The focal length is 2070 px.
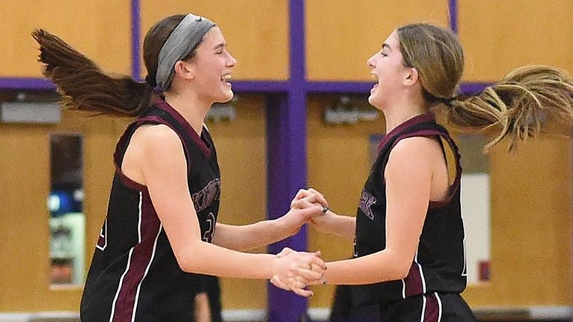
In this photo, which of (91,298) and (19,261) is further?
(19,261)

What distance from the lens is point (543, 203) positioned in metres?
11.5

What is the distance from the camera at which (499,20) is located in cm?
1075

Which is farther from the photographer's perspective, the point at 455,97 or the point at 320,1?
the point at 320,1

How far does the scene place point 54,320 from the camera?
1064cm

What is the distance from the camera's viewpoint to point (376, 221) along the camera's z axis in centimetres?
514

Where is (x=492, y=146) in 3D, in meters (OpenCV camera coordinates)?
(0.50, -0.04, 5.07)

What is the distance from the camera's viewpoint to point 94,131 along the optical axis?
35.3 ft

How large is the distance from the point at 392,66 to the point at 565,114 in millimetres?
458

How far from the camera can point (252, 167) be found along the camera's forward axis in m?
11.1

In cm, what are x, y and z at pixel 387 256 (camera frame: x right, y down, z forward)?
(24, 23, 491)

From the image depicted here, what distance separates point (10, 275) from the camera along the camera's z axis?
10.6m

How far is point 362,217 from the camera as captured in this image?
17.3 feet

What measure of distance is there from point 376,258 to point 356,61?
5648mm

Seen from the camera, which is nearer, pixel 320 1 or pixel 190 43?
pixel 190 43

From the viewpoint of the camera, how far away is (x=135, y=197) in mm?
4949

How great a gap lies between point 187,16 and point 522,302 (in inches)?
261

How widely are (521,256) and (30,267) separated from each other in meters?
2.78

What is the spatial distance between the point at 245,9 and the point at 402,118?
522cm

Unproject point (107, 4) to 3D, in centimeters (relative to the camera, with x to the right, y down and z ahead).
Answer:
(-88, -77, 1012)

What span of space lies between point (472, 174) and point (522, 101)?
20.5 feet
